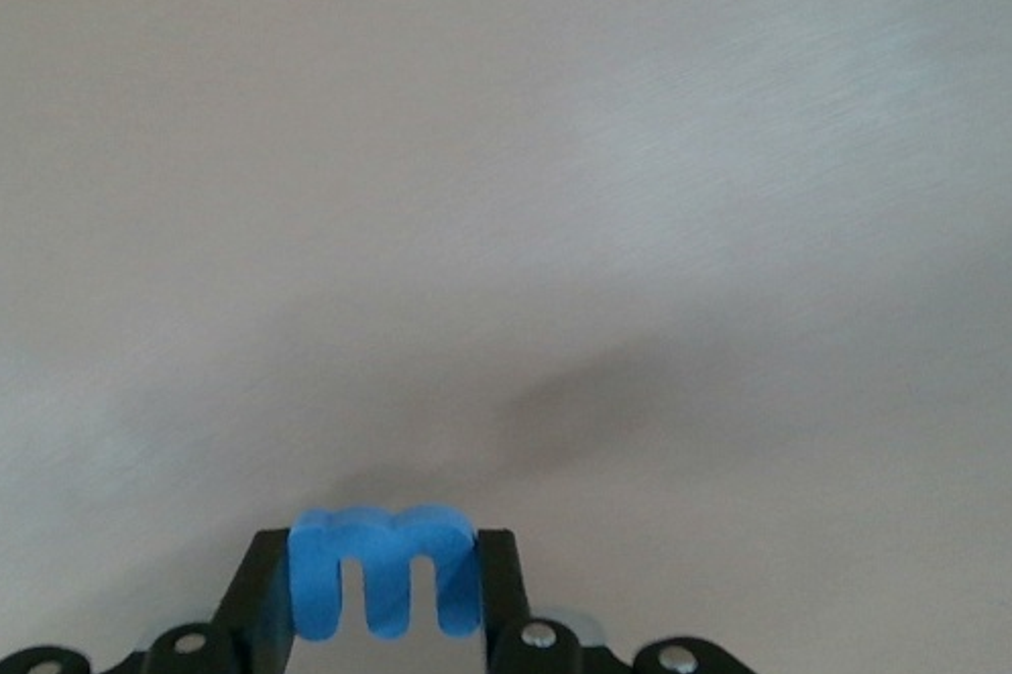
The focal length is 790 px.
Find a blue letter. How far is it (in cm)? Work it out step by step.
Position in the image: (381, 573)
Endpoints: (381, 511), (387, 641)
Size in the image = sqrt((387 - 381)^2 + (641 - 511)^2) = 130 px
True size: about 2.5 cm
Distance = focal length * true size / size in the image = 790 * 2.5 / 130 = 15.2 cm
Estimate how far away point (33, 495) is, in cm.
24.2
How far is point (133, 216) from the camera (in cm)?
23.5
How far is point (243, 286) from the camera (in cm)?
23.0
